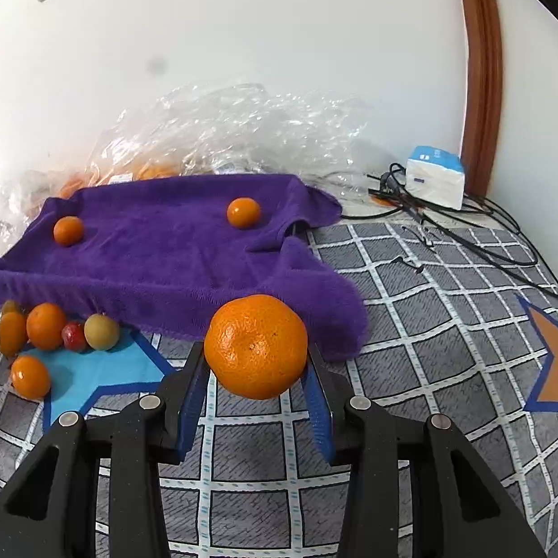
- From this photo, how wide is the large orange at <255, 341>?
- about 4.1 centimetres
- How much distance lies between the large orange at <255, 341> and the grey checked cloth at <453, 343>, point to point?
- about 14.0 centimetres
- I need to know which is nearer the camera, the purple towel or the grey checked cloth.
- the grey checked cloth
